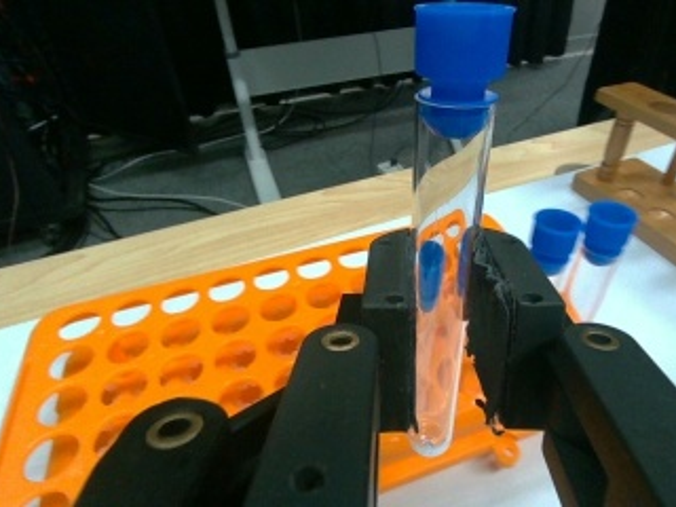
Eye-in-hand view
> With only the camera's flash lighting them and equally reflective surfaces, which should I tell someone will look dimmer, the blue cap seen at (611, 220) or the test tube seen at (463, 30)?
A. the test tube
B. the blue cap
B
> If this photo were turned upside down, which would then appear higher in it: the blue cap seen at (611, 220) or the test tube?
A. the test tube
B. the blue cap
B
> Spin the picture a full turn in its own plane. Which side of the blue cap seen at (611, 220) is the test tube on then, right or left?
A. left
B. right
A
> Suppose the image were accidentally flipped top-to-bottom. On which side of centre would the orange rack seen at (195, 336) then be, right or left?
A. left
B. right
A
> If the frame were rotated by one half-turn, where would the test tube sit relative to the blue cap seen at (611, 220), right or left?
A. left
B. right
B
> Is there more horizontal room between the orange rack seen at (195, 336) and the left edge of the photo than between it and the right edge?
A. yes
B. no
B
